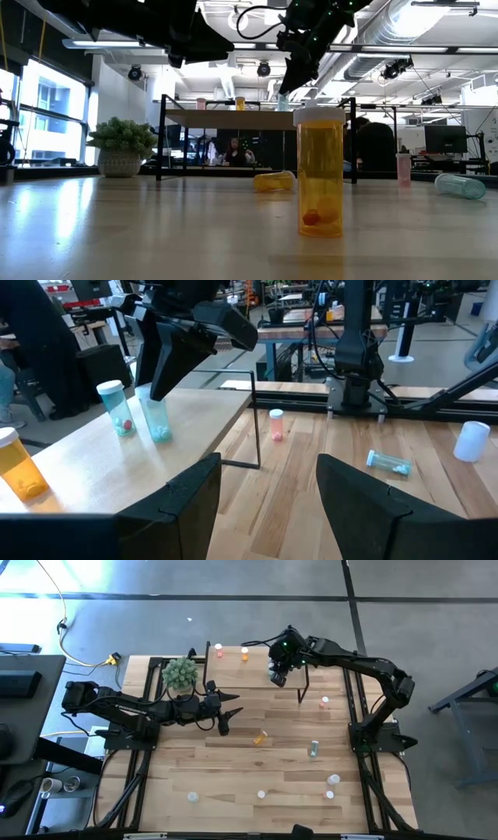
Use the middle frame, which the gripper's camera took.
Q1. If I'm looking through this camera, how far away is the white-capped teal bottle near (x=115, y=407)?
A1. around 0.286 m

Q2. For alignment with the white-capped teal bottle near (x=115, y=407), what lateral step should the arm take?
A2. left: 0.165 m

